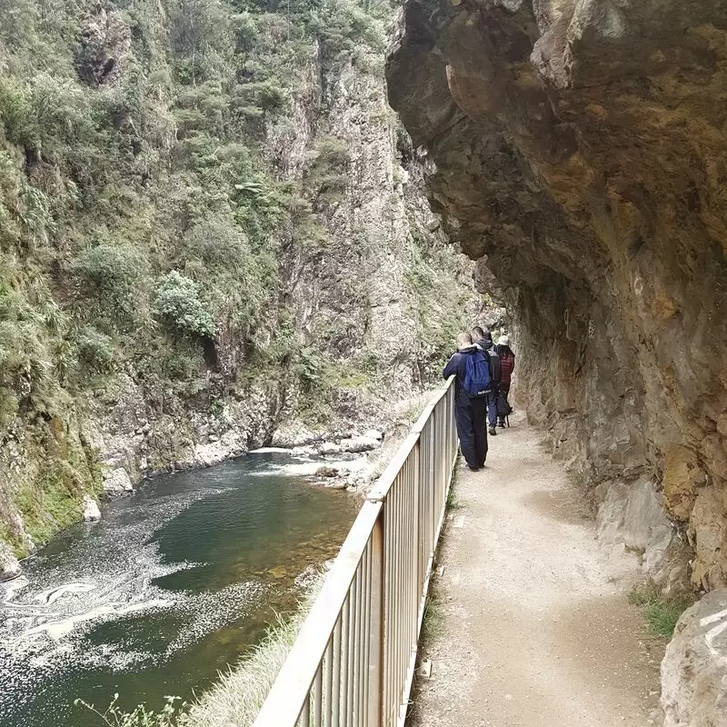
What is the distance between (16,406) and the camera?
1378cm

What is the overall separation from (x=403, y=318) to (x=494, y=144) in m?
24.4

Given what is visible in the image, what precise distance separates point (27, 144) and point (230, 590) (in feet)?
49.9

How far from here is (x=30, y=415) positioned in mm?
14586

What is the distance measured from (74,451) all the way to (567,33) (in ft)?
52.8

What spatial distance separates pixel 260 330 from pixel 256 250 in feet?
12.8

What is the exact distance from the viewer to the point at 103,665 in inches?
315

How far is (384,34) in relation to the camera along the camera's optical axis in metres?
34.0

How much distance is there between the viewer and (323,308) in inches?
1176

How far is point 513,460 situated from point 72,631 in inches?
266

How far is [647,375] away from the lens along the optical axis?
178 inches

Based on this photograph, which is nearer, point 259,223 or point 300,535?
point 300,535

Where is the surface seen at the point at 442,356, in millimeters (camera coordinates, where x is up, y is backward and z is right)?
(345, -31156, 3974)

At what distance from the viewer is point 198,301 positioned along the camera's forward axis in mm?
23094

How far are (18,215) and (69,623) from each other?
1215cm

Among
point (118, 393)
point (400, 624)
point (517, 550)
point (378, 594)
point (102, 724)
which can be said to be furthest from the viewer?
point (118, 393)

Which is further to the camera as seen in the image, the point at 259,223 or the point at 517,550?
the point at 259,223

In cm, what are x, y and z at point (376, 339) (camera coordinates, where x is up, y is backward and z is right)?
(116, -2962, 63)

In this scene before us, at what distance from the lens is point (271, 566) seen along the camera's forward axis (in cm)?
1130

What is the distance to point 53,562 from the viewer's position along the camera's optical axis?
11648 mm

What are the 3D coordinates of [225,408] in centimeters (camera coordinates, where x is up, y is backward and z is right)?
(-174, -2386, -533)

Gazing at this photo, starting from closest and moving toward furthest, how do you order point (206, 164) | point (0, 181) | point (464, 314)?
point (0, 181)
point (206, 164)
point (464, 314)

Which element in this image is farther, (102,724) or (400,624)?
(102,724)
